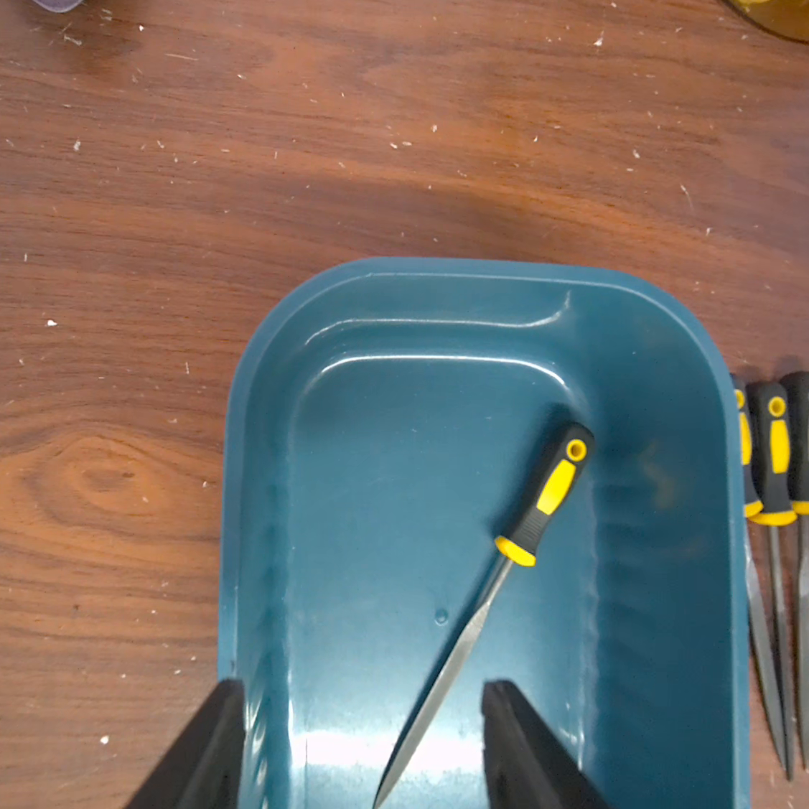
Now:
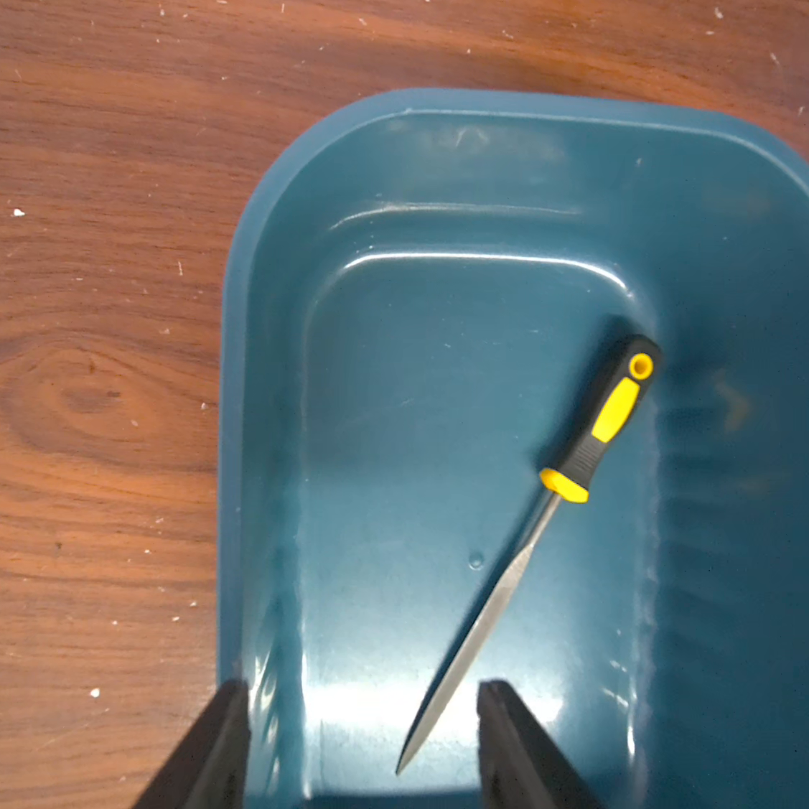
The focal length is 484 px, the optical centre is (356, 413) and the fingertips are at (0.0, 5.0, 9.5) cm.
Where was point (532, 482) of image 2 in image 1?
[488, 547]
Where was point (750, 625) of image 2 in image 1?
[667, 674]
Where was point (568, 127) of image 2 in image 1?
[505, 281]
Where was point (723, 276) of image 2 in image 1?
[637, 381]
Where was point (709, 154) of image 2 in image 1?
[617, 301]
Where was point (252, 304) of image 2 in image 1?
[250, 412]
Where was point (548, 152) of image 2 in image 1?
[491, 293]
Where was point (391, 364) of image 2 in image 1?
[366, 448]
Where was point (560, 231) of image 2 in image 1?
[507, 337]
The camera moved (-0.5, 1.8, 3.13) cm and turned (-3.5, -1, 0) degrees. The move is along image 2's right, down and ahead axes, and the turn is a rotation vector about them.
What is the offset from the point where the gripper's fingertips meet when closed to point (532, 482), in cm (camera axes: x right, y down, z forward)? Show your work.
In image 1: (488, 547)
Lens distortion: small
Corrected for the turn = (488, 547) rotated by (3.5, 1, 0) degrees = (495, 516)
Parallax in x = 495 - 532 = -37 px
Pixels from centre = 495 - 356 = 139 px
Depth = (focal length * move right - pixels from centre * move ahead) / parallax = (484 * (-0.5) - 139 * 3.13) / (-37) = (-242 - 435.07) / (-37) = -677.07 / (-37) = 18.3 cm
Right of the camera: about 6.6 cm
Down from the camera: about 2.4 cm
Offset = (right, down, depth) - fingertips = (6.6, 2.4, 18.3) - (0.0, 5.0, 9.5) = (6.6, -2.6, 8.8) cm
If I closed now, would that point be between the fingertips? no
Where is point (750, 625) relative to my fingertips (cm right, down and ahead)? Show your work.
In image 1: (667, 674)
Lens distortion: small
Corrected for the turn = (667, 674) rotated by (3.5, 1, 0) degrees = (669, 640)
Parallax in x = 669 - 750 = -81 px
Pixels from centre = 669 - 356 = 313 px
Depth = (focal length * move right - pixels from centre * move ahead) / parallax = (484 * (-0.5) - 313 * 3.13) / (-81) = (-242 - 979.69) / (-81) = -1221.69 / (-81) = 15.1 cm
Right of the camera: about 12.3 cm
Down from the camera: about 6.1 cm
Offset = (right, down, depth) - fingertips = (12.3, 6.1, 15.1) - (0.0, 5.0, 9.5) = (12.3, 1.1, 5.6) cm
If I closed now, would that point be between the fingertips? no
